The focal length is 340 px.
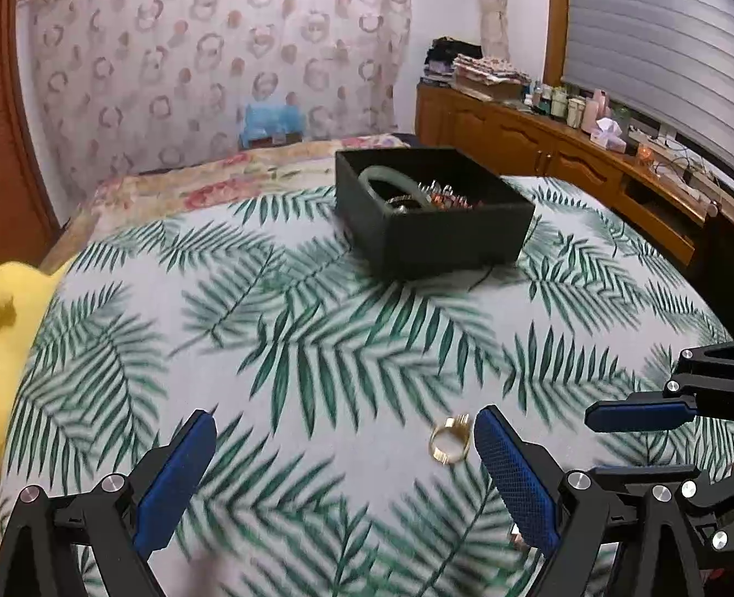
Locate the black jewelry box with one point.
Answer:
(435, 208)

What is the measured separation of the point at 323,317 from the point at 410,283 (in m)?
0.069

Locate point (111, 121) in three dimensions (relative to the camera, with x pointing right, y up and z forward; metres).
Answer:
(-1.450, 1.067, 1.332)

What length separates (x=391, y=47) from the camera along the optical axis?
170.0 cm

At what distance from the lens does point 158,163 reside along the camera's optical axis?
5.398ft

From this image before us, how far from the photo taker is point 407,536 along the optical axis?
4.69 inches

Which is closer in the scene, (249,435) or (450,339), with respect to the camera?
(249,435)

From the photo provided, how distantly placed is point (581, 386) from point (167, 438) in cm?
24.6

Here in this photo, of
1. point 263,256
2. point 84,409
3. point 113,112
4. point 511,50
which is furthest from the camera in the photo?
point 511,50

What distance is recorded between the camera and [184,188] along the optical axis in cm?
106.3

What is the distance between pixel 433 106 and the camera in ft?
6.239

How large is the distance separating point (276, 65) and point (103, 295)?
1967mm

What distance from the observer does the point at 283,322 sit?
20.8cm

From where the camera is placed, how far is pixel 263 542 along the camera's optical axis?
4.42 inches

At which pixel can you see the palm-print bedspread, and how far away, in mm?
[292, 340], 198 mm

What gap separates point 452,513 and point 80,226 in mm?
1239

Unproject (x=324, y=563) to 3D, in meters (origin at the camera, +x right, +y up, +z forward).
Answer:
(-0.016, -0.110, 0.108)

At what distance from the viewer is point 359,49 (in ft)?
5.439

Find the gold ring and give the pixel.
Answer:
(450, 438)

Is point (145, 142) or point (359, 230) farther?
point (145, 142)
